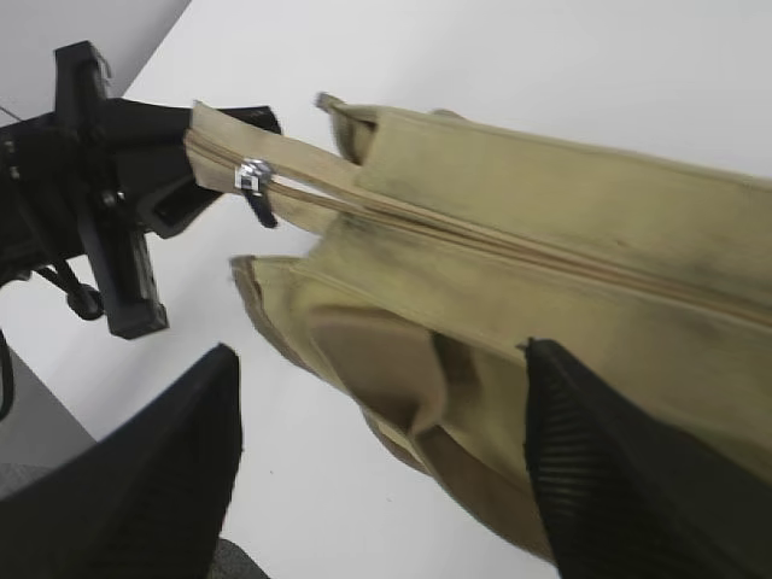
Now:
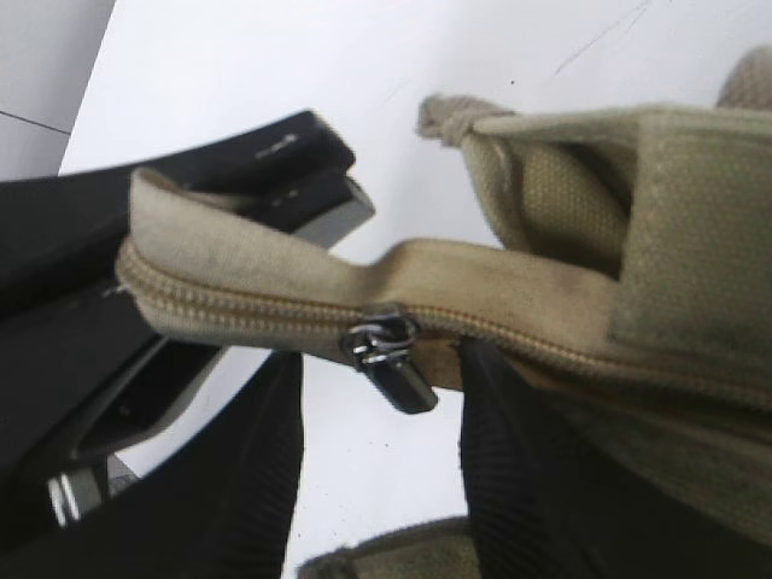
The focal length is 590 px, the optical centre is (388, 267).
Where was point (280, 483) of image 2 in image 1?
on the gripper
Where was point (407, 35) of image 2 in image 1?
hidden
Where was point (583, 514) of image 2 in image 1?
on the gripper
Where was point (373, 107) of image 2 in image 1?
hidden
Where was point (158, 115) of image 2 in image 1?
hidden
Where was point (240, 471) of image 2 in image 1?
on the gripper
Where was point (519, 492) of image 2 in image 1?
on the gripper
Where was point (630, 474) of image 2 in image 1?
on the gripper
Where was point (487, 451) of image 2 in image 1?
on the gripper
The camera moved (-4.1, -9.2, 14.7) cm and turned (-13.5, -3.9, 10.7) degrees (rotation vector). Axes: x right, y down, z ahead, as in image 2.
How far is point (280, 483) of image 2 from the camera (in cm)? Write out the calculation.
Match in image 1: it moves with the camera, so can't triangulate
Estimated depth ≈ 9.8 cm
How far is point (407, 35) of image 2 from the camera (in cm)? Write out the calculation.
Match in image 1: hidden, so can't triangulate
Estimated depth ≈ 31.7 cm
